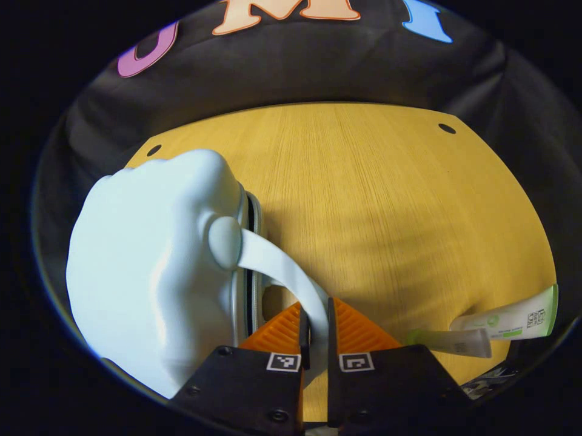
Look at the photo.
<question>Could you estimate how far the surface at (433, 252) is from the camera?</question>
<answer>Roughly 187mm</answer>
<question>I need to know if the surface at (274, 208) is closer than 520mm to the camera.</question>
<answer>Yes</answer>
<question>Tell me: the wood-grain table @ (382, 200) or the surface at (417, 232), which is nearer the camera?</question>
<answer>The surface at (417, 232)</answer>
